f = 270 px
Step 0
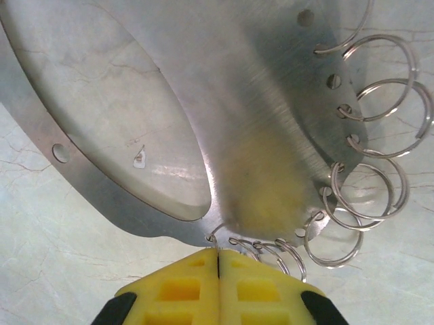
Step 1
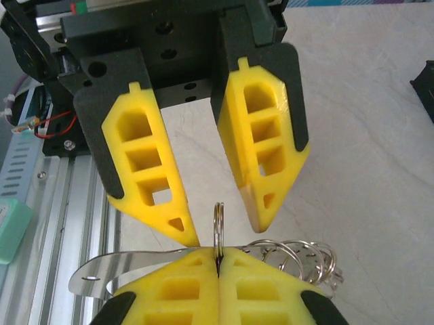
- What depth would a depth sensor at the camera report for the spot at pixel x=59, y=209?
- 12.1 inches
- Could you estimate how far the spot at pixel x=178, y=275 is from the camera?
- 2.8 inches
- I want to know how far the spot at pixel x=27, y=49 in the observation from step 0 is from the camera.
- 4.2 inches
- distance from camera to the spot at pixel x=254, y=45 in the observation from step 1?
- 3.7 inches
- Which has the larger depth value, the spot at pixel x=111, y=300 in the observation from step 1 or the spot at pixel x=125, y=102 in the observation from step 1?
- the spot at pixel x=125, y=102 in the observation from step 1
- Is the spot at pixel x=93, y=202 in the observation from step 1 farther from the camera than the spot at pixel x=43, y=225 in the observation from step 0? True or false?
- true
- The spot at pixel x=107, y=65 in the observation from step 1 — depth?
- 3.6 inches
